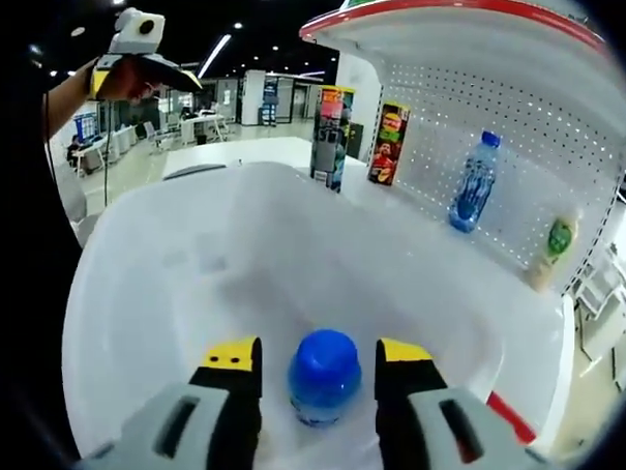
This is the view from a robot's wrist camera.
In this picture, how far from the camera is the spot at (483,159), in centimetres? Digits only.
29.4
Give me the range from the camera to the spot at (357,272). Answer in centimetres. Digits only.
24.4
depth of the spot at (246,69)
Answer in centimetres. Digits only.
520.3
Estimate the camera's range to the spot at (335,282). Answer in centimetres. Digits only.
27.6
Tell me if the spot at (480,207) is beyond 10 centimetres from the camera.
Yes
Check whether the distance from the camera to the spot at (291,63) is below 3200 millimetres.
No
